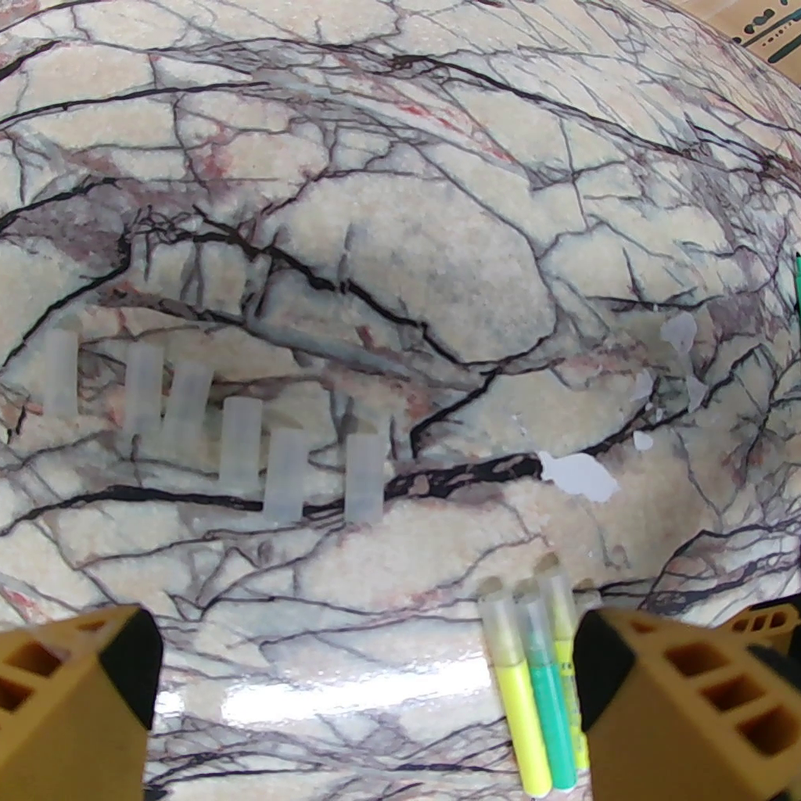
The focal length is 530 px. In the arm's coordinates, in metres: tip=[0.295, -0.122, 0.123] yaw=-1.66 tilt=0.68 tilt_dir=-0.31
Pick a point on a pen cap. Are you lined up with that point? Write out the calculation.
Pen cap: pixel (497, 610)
Spot straight below the gripper: (292, 550)
Gap right in the image ≈ 0.087 m
Gap up in the image ≈ -0.031 m
Image right, in the arm's axes = (cos(yaw), sin(yaw)) = (cos(-1.66), sin(-1.66)) = (-0.089, -0.996)
Image up, in the arm's axes = (-sin(yaw), cos(yaw)) = (0.996, -0.089)
Move = gap right × image right + gap up × image up = 0.087 × (-0.089, -0.996) + (-0.031) × (0.996, -0.089) = (-0.039, -0.084) m
Goal = tip + move = (0.295, -0.122) + (-0.039, -0.084) = (0.256, -0.206) m
Length of the move = √((-0.039)² + (-0.084)²) = 0.093 m
Lined up (within 0.02 m)? 0.093 ≥ 0.02, so no
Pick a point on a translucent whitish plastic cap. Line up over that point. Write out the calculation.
Translucent whitish plastic cap: pixel (556, 588)
Spot straight below the gripper: (292, 550)
Gap right in the image ≈ 0.117 m
Gap up in the image ≈ -0.025 m
Image right, in the arm's axes = (cos(yaw), sin(yaw)) = (cos(-1.66), sin(-1.66)) = (-0.089, -0.996)
Image up, in the arm's axes = (-sin(yaw), cos(yaw)) = (0.996, -0.089)
Move = gap right × image right + gap up × image up = 0.117 × (-0.089, -0.996) + (-0.025) × (0.996, -0.089) = (-0.035, -0.114) m
Goal = tip + move = (0.295, -0.122) + (-0.035, -0.114) = (0.260, -0.236) m
Length of the move = √((-0.035)² + (-0.114)²) = 0.119 m
Lined up to begin with (within 0.02 m)? 0.119 ≥ 0.02, so no
